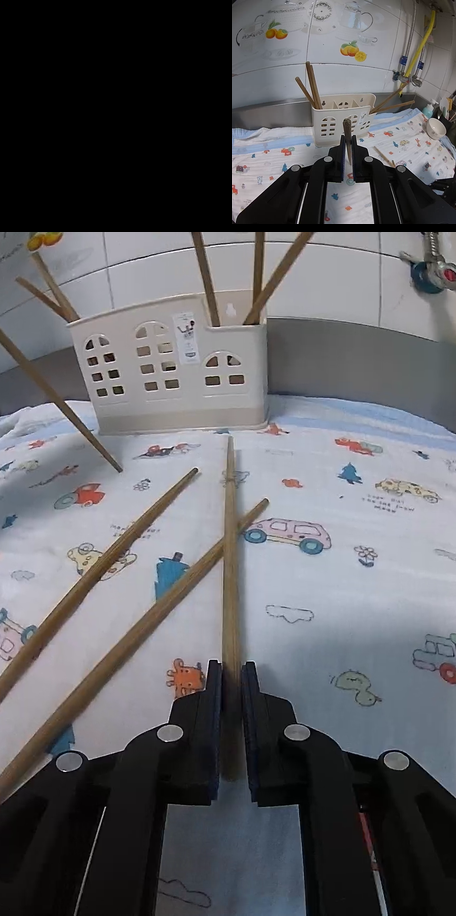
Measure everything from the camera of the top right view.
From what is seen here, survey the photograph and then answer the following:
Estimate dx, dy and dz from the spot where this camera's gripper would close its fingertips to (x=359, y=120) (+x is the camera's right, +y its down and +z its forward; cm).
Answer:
(3.9, -1.0, 16.8)

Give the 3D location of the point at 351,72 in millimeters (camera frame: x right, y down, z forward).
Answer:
(25, -137, 345)

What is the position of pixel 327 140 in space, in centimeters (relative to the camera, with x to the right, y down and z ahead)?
(-4.9, 8.4, 30.6)

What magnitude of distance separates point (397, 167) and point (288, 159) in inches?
11.31

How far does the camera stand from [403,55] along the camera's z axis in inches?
15.15

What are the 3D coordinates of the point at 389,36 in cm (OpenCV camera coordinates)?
(17.1, -29.4, 30.6)

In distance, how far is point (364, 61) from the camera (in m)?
0.339

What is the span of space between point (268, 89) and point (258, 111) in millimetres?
74

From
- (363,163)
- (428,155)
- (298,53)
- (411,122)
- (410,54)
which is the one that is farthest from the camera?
(411,122)

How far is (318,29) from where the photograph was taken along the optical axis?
22.2 centimetres

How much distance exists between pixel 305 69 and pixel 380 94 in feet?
1.053

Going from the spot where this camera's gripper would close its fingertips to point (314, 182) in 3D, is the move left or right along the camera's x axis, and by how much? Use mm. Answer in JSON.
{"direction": "left", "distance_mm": 26}

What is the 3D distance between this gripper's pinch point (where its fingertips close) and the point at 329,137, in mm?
179

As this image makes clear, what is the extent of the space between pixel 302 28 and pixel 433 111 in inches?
28.18

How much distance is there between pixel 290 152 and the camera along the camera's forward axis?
27.1 cm

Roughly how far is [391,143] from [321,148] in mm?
250

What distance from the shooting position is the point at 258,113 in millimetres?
253

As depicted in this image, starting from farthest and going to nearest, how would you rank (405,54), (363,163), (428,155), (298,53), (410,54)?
(410,54), (405,54), (428,155), (298,53), (363,163)

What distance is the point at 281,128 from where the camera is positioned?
0.298 metres

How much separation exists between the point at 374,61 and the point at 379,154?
12.93 inches

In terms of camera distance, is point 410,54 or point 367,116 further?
point 410,54

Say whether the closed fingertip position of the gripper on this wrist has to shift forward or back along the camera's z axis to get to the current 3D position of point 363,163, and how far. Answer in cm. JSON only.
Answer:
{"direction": "back", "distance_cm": 5.3}

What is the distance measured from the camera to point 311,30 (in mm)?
216

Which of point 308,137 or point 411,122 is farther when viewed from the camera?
point 411,122

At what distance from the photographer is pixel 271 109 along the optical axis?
0.267 m

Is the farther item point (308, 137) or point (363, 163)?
point (308, 137)

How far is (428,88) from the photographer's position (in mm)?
495
